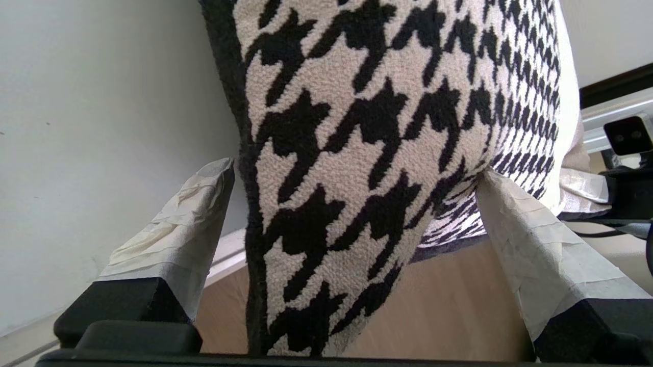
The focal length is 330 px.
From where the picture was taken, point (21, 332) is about 42.6 cm away.
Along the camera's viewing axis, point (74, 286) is 46.8 cm out.
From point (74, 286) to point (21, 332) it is 7.0 cm.
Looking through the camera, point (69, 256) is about 47.7 cm away.
